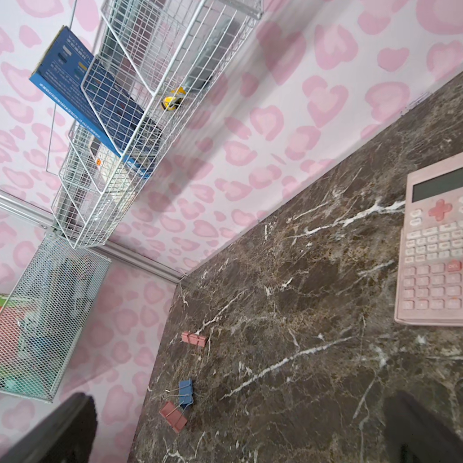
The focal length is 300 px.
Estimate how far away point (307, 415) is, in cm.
35.1
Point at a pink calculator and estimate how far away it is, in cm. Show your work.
Location: (448, 243)
Opposite edges: (447, 158), (447, 325)
Apparent span = 325 - 158 = 167 px
Actual span ≈ 16.1 cm
Depth = focal length * actual span / apparent span = 300 * 16.1 / 167 = 28.9 cm
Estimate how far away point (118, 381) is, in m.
0.847
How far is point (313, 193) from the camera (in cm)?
53.0
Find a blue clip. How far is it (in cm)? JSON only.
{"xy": [185, 385], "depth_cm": 61.6}
